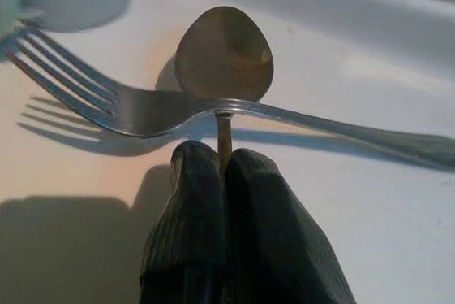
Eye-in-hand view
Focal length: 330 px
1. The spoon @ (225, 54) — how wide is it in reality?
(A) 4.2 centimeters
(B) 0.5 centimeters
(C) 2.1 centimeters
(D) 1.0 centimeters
(A) 4.2 centimeters
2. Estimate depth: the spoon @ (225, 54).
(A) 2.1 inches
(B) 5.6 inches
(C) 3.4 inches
(B) 5.6 inches
